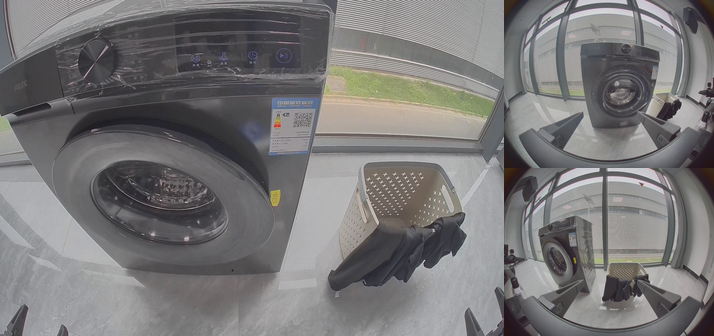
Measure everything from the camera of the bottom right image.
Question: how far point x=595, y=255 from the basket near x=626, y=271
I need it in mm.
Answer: 680 mm

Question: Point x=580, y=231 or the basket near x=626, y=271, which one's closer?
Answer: point x=580, y=231

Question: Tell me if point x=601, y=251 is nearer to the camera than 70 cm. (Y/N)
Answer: N

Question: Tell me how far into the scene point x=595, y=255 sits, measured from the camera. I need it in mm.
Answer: 1119 mm

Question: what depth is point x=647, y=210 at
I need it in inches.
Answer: 31 in

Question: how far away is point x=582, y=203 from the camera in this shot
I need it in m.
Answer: 0.79 m

